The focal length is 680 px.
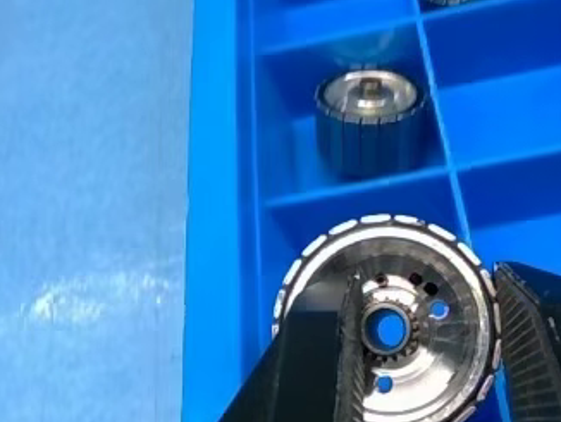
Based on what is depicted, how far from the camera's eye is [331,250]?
11.7 cm

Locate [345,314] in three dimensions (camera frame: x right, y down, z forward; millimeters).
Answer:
(8, 13, 87)

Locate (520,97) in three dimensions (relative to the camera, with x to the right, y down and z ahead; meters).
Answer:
(0.079, -0.037, 0.216)

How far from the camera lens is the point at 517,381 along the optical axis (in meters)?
0.091

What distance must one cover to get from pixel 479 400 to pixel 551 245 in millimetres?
92

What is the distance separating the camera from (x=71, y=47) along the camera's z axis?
29.8 cm

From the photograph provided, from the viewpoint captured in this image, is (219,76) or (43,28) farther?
(43,28)

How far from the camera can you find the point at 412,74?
21.1 centimetres

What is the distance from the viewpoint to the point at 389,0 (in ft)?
0.829

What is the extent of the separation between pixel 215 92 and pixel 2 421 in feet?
0.396

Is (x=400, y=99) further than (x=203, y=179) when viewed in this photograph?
Yes

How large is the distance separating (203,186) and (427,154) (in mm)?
73

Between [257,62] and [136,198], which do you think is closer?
[257,62]

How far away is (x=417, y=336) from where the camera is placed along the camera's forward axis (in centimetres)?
11.3

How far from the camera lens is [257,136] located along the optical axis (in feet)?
0.620

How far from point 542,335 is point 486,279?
0.034 metres

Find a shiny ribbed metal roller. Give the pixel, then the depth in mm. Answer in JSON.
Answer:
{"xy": [388, 328], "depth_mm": 116}

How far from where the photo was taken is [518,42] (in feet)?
0.687
